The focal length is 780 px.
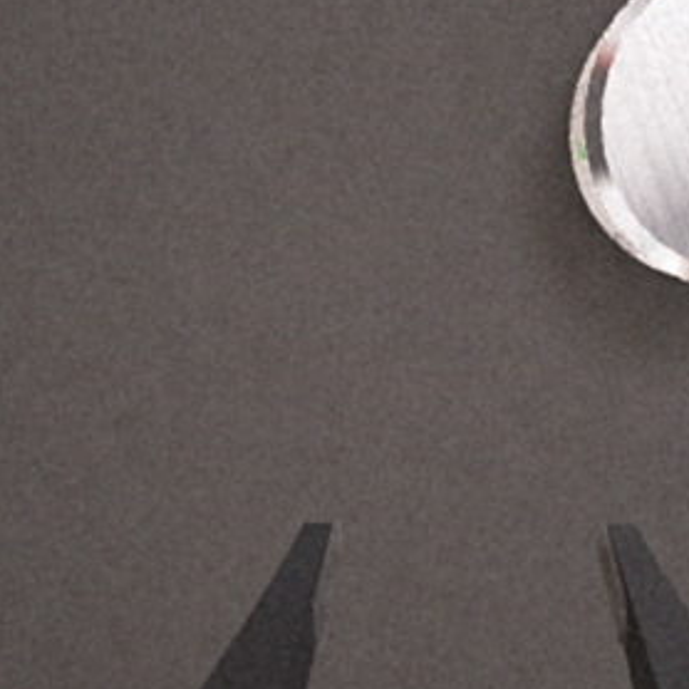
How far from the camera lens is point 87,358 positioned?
0.824 feet

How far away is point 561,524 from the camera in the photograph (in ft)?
0.773

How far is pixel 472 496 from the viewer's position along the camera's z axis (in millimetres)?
239

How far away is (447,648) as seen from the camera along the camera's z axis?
0.816ft

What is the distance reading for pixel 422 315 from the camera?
0.231 m

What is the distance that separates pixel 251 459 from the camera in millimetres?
248
